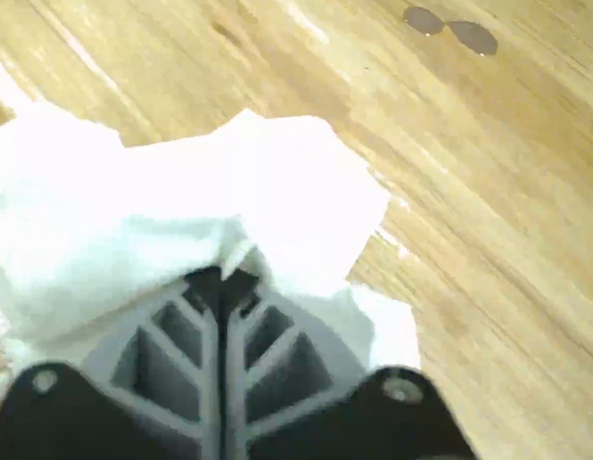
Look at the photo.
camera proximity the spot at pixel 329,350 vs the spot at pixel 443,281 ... the spot at pixel 329,350
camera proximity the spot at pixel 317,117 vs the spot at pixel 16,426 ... the spot at pixel 16,426
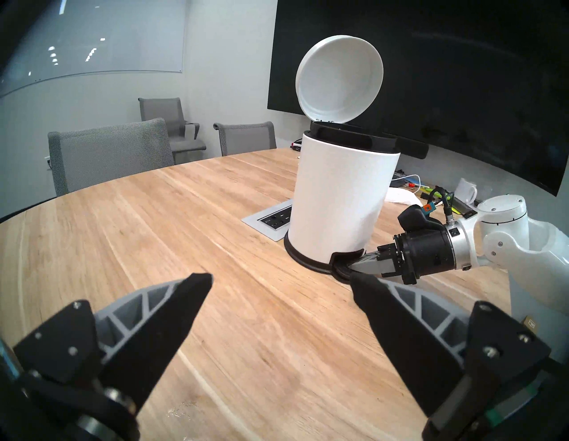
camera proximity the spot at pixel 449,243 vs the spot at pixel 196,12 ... the spot at pixel 449,243
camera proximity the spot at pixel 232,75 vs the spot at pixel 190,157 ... the spot at pixel 232,75
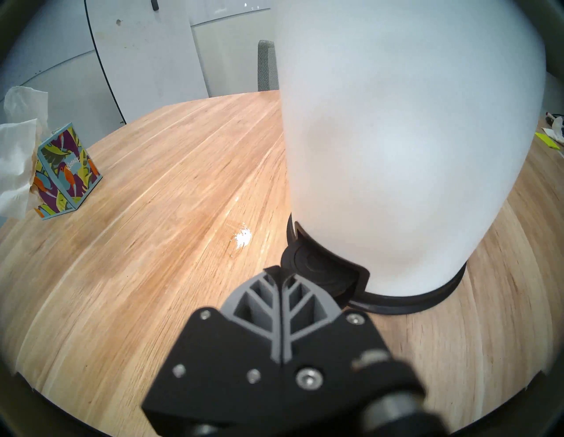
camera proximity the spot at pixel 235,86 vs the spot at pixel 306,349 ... the spot at pixel 306,349
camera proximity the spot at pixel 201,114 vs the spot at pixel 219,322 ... the spot at pixel 219,322
